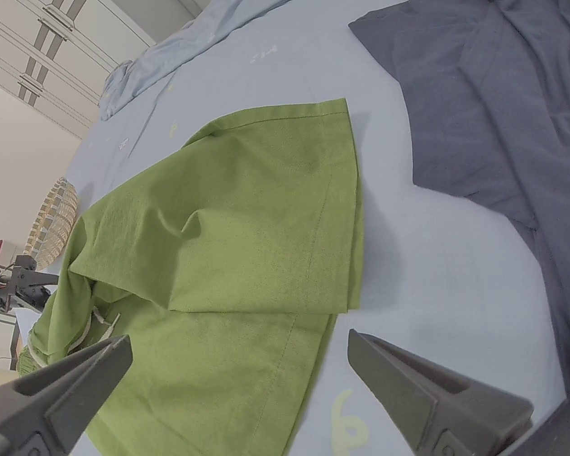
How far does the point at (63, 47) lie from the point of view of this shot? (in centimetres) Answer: 78.4 centimetres
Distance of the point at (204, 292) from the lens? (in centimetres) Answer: 17.0 centimetres
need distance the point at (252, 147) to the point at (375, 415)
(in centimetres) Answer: 21.8 centimetres
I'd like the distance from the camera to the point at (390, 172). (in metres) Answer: 0.169 metres
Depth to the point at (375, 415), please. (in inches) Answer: 4.4 inches
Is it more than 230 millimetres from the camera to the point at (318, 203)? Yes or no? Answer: no
